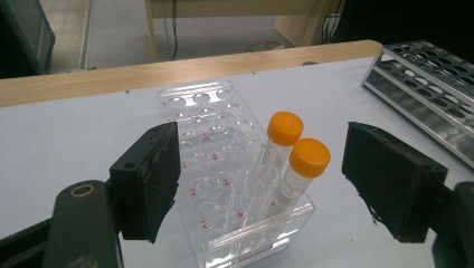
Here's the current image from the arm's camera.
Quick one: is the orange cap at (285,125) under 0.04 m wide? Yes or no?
Yes
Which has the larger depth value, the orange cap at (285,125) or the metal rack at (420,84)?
The metal rack
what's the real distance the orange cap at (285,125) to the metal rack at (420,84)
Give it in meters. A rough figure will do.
0.32 m
